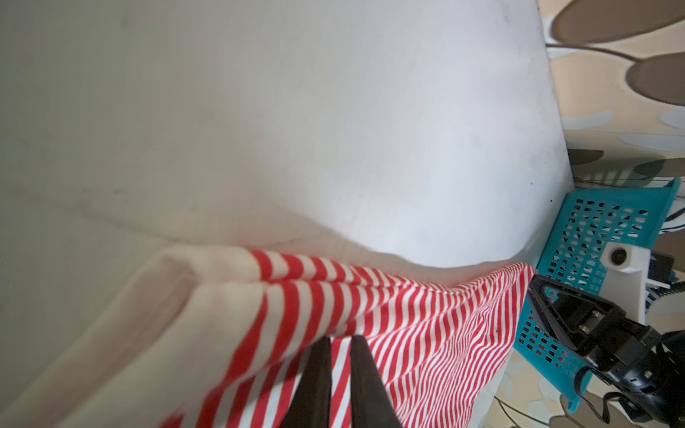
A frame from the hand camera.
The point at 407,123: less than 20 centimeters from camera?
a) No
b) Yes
b
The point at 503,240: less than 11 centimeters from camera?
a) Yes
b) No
b
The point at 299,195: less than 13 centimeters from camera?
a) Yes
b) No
a
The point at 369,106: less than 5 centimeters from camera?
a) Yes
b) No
b
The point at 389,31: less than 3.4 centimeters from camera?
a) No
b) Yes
a
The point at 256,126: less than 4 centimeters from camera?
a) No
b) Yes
a
